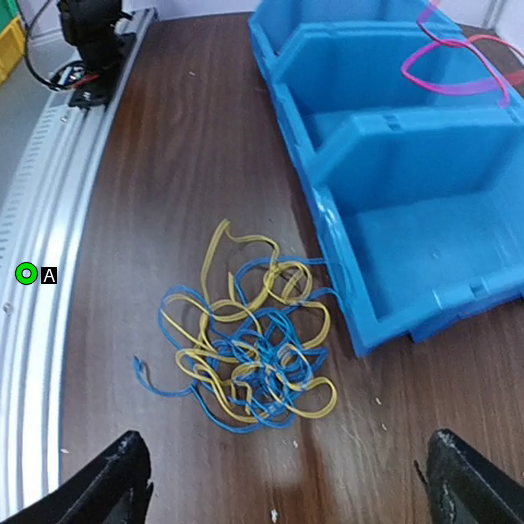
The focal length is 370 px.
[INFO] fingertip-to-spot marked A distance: 14.1 in.
